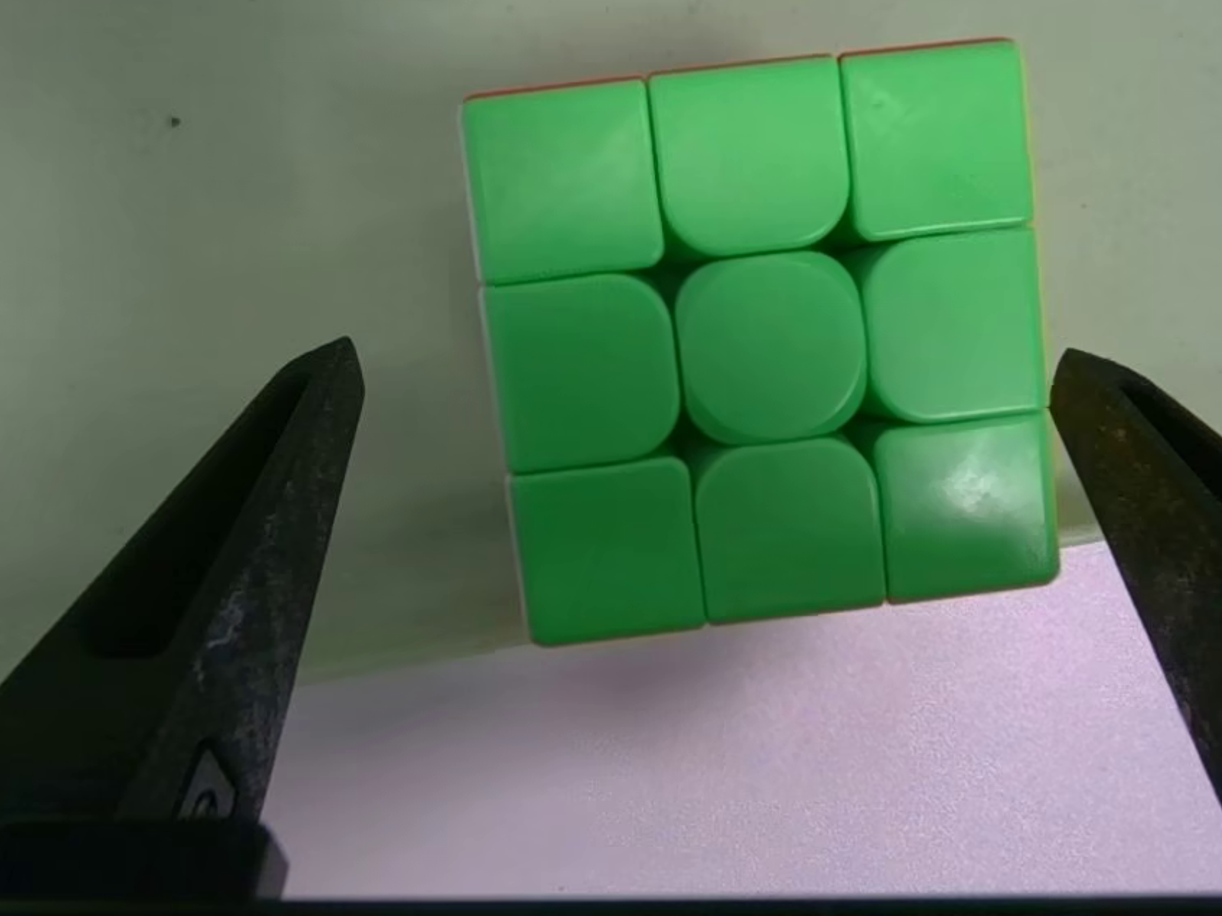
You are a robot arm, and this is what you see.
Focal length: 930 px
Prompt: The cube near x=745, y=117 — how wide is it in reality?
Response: It measures about 0.019 metres.

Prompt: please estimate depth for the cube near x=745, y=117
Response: Depth: 0.094 metres.

